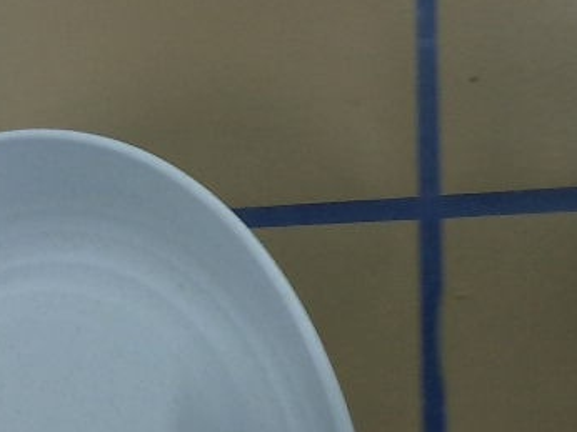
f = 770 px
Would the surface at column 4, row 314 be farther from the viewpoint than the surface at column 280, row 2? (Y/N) N
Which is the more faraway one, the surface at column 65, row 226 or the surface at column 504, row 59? The surface at column 504, row 59
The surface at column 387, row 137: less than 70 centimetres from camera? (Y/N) Y
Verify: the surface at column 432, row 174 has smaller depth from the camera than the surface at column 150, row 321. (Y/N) N
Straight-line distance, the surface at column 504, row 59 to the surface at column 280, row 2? 11.7 centimetres
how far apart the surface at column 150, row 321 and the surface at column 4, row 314 4.3 centimetres
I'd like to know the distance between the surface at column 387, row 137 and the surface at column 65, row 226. 16.5 centimetres
